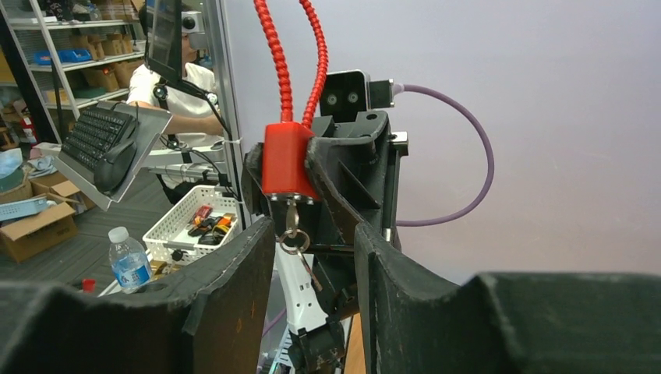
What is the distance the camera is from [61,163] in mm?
760

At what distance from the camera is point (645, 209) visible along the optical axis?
2.094ft

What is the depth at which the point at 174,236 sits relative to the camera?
96.1 centimetres

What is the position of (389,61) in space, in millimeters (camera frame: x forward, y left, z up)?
(619, -116, 230)

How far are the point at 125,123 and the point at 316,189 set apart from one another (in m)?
0.617

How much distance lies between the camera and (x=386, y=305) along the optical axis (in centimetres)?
7.6

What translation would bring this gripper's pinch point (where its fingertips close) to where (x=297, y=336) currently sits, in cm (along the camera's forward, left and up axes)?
(36.1, 4.0, -21.3)

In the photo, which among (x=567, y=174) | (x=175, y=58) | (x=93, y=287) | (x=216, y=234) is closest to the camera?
(x=175, y=58)

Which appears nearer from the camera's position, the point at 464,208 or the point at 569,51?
the point at 569,51

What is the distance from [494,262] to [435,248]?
0.448ft

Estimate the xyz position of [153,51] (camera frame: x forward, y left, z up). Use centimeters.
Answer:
(66.8, 35.0, 27.0)

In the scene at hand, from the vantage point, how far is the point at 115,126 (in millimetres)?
644

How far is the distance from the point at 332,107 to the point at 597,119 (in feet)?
1.858

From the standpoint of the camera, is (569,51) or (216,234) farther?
(216,234)

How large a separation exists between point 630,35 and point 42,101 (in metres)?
4.640

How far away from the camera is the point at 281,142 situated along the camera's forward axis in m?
0.141

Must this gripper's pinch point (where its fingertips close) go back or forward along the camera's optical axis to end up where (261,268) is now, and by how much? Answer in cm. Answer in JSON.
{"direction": "back", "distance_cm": 2.9}

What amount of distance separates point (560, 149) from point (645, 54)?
184 mm

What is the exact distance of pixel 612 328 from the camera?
3.1 cm

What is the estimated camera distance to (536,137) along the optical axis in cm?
62.3

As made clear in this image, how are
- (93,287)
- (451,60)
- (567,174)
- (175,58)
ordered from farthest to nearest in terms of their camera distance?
(93,287) > (567,174) > (451,60) > (175,58)

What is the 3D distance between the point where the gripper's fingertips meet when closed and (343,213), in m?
0.022

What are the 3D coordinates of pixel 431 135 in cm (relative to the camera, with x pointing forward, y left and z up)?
(66.6, -20.8, 9.8)

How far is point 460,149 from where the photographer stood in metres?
0.665

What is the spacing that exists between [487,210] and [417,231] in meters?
0.157

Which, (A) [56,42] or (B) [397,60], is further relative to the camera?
(A) [56,42]

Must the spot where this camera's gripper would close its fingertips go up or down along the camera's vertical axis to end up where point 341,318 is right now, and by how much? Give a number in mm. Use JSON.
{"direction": "down", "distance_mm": 115}
